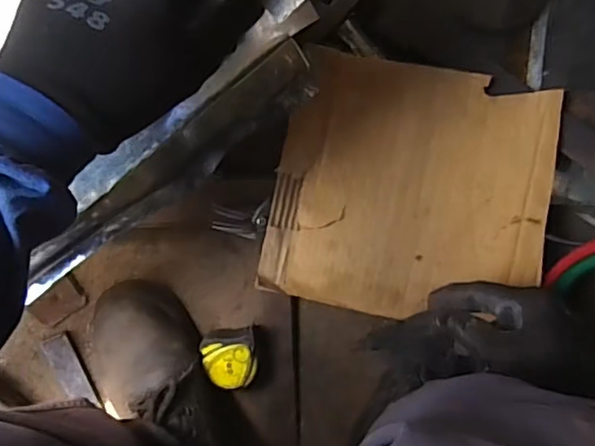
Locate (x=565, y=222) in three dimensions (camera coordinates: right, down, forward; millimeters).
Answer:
(316, 0, 664)

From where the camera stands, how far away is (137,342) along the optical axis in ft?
1.971

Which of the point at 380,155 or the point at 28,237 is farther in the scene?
the point at 380,155

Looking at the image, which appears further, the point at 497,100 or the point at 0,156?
the point at 497,100

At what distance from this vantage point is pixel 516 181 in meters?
0.582

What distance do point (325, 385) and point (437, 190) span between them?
0.885ft

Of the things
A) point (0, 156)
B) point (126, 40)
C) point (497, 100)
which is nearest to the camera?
point (0, 156)

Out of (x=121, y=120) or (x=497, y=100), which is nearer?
(x=121, y=120)

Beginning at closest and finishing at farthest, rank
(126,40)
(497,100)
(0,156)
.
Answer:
(0,156) < (126,40) < (497,100)

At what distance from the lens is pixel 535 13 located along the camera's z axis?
0.586 metres

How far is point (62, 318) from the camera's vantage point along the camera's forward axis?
0.681 meters

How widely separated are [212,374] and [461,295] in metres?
0.313

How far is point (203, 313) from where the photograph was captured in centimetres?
67.2

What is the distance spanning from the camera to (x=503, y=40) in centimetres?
60.1

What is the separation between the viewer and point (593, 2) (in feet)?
1.981

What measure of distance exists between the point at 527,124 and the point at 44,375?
635 mm

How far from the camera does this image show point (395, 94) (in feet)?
1.930

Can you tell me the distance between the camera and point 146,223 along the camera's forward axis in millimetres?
637

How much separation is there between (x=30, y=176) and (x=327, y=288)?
0.390 m

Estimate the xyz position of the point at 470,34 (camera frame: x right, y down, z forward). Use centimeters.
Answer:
(18.6, -20.3, 60.6)

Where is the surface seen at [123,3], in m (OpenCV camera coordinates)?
(-0.085, -0.107, 0.273)

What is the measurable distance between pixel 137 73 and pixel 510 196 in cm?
42.3

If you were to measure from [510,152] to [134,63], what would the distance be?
422mm
